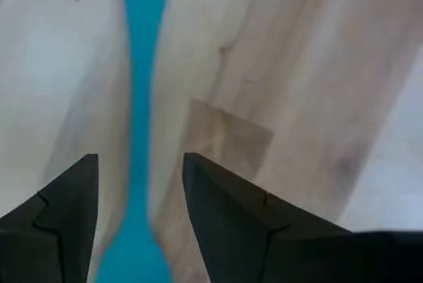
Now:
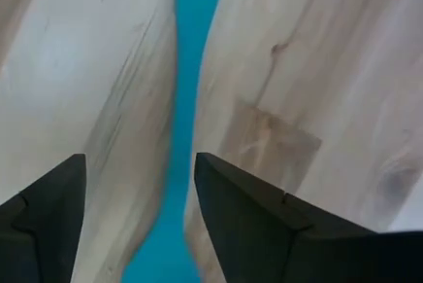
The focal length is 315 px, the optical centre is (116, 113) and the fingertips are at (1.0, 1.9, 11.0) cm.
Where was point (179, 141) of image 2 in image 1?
[138, 140]
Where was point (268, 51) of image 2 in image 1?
[216, 51]
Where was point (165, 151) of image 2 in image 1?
[127, 151]
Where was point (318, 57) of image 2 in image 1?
[264, 55]
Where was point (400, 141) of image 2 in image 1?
[347, 128]
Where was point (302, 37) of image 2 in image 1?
[247, 36]
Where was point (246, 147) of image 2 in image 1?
[204, 143]
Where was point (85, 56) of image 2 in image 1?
[47, 68]
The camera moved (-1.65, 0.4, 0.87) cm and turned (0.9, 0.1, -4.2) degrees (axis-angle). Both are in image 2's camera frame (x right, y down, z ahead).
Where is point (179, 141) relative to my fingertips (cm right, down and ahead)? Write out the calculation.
In image 1: (138, 140)
Lens distortion: small
Without the rotation = (138, 140) rotated by (-0.9, -0.1, 4.2) degrees = (135, 147)
Shift in x = 135 − 179 = -44 px
Pixels from centre = 135 − 116 = 19 px
Depth = (focal length × move right − pixels from centre × move ahead) / shift = (315 × (-1.65) − 19 × 0.87) / (-44) = (-519.75 − 16.53) / (-44) = -536.28 / (-44) = 12.2 cm
Right of the camera = (x − centre x) × depth / focal length = (179 − 116) × 12.2 / 315 = 2.4 cm
Down from the camera = (y − centre y) × depth / focal length = (141 − 113) × 12.2 / 315 = 1.1 cm
Offset = (right, down, depth) − fingertips = (2.4, 1.1, 12.2) − (1.0, 1.9, 11.0) = (1.4, -0.8, 1.2) cm
Between the fingers? maybe
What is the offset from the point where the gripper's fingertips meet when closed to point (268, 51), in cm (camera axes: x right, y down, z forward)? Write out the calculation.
In image 1: (216, 51)
Lens distortion: small
Without the rotation = (216, 51) rotated by (-0.9, -0.1, 4.2) degrees = (219, 64)
Shift in x = 219 − 268 = -49 px
Pixels from centre = 219 − 116 = 103 px
Depth = (focal length × move right − pixels from centre × move ahead) / shift = (315 × (-1.65) − 103 × 0.87) / (-49) = (-519.75 − 89.61) / (-49) = -609.36 / (-49) = 12.4 cm
Right of the camera = (x − centre x) × depth / focal length = (268 − 116) × 12.4 / 315 = 6.0 cm
Down from the camera = (y − centre y) × depth / focal length = (51 − 113) × 12.4 / 315 = -2.4 cm
Offset = (right, down, depth) − fingertips = (6.0, -2.4, 12.4) − (1.0, 1.9, 11.0) = (5.0, -4.3, 1.4) cm
Between the fingers? no
